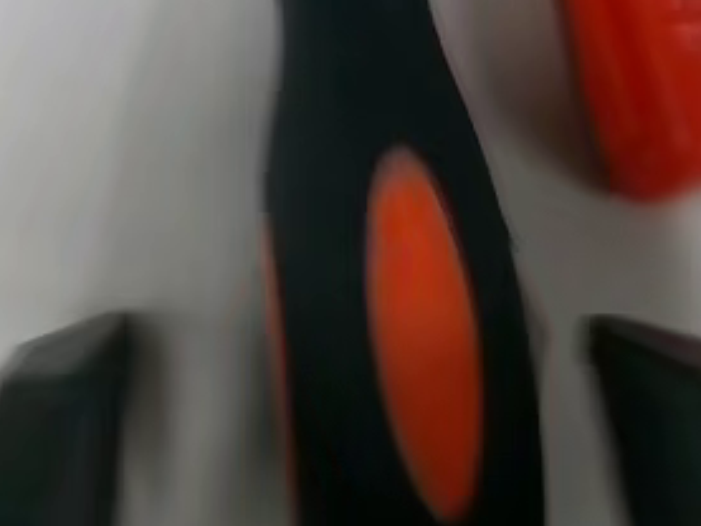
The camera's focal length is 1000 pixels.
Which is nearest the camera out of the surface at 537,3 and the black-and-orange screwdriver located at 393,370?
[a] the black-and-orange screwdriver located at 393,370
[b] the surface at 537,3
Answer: a
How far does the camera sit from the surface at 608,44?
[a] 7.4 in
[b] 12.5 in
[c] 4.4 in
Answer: c
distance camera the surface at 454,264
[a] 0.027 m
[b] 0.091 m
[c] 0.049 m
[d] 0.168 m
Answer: b
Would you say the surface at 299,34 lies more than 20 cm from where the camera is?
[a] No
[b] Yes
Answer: a
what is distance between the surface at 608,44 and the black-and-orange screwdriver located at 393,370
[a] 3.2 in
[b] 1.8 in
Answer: b
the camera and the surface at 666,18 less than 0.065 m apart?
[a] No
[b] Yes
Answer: a
